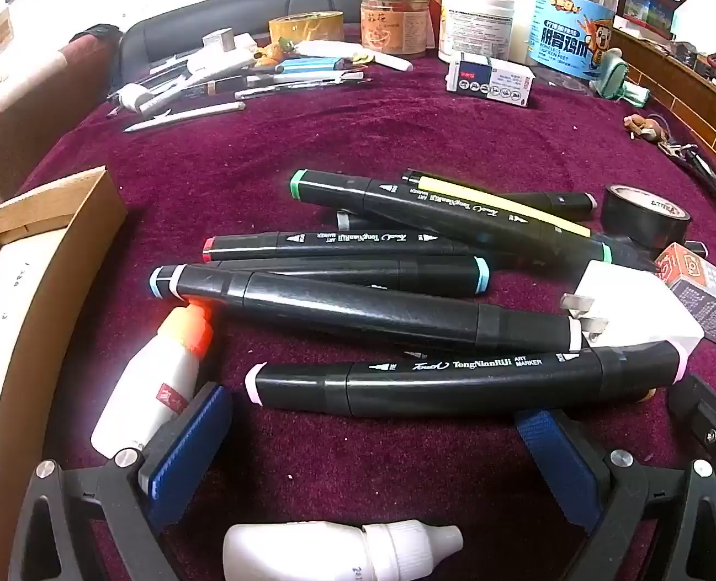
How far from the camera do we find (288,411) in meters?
0.11

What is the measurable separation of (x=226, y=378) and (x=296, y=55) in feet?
1.28

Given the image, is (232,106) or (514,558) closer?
(514,558)

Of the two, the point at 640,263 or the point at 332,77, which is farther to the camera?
the point at 332,77

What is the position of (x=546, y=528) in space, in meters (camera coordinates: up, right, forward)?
(-0.080, 0.062, 0.079)

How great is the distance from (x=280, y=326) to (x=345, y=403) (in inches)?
1.81

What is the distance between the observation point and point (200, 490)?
9.3 cm

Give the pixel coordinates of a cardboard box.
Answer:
(20, 259)

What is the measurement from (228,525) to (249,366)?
0.06 metres

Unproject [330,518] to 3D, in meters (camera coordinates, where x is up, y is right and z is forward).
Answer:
(-0.072, -0.009, 0.089)

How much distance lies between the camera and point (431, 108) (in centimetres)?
23.9

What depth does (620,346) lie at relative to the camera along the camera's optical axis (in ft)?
0.29

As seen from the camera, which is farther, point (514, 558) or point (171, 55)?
point (171, 55)

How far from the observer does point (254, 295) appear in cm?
11.3

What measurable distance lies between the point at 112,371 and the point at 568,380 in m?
0.18

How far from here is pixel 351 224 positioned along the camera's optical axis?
148 millimetres

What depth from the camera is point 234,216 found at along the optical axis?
0.17 metres

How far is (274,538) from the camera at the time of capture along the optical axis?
6.8 cm
